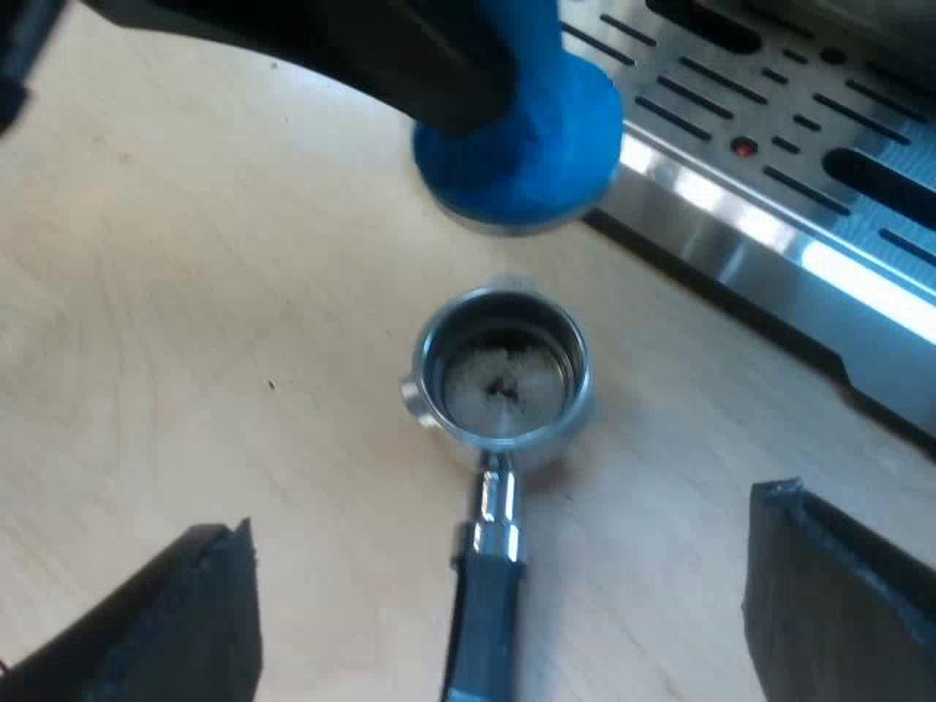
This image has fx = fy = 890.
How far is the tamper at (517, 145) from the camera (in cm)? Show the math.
Physical span ≈ 4.2 cm
Edges: (478, 222), (566, 50)
Span in pixels = √((566 - 478)² + (222 - 50)²) = 193 px
Depth = focal length × physical span / span in pixels = 890 × 4.2 / 193 = 19.4 cm
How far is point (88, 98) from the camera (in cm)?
45.9
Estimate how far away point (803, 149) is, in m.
0.35
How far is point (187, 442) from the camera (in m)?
0.36
